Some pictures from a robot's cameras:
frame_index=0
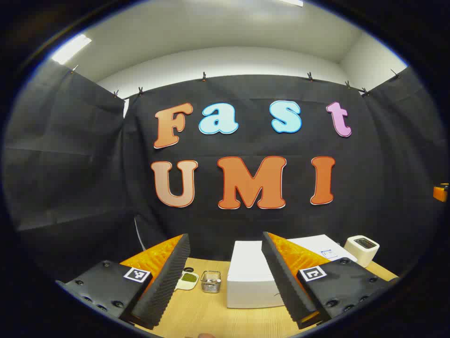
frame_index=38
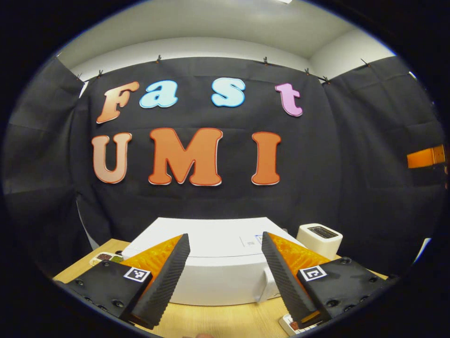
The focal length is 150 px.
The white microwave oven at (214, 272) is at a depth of 222 mm.
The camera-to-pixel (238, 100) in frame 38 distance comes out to 747 mm.
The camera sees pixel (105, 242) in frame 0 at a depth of 568 mm.
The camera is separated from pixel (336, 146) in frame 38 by 807 mm.
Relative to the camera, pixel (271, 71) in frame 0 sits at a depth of 837 mm.
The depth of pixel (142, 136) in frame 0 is 939 mm.
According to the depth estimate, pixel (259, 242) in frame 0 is 520 mm from the camera.
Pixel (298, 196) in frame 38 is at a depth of 776 mm.
